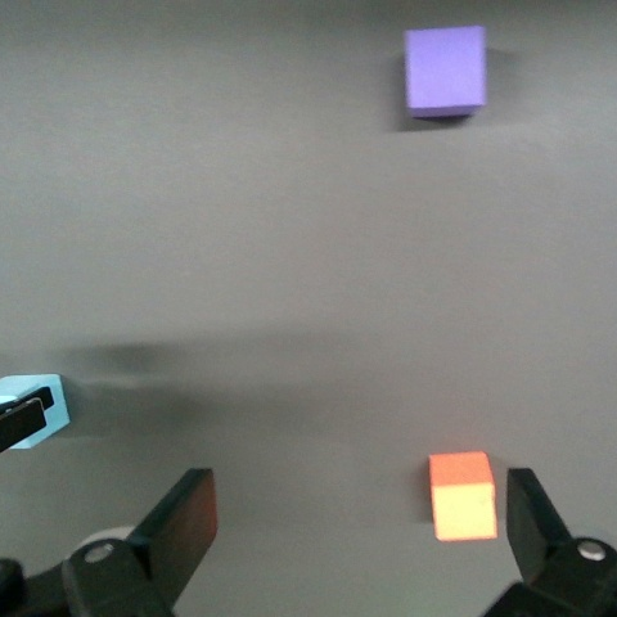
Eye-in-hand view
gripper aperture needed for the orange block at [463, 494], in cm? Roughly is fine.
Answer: Around 6 centimeters
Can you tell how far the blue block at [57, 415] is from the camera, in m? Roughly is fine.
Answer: Around 0.53 meters
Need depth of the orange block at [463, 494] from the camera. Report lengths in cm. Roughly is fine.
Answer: Around 50 centimeters
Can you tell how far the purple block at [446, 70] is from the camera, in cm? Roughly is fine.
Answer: Around 40 centimeters
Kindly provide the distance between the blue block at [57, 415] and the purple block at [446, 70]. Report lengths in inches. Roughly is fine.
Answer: Around 21 inches
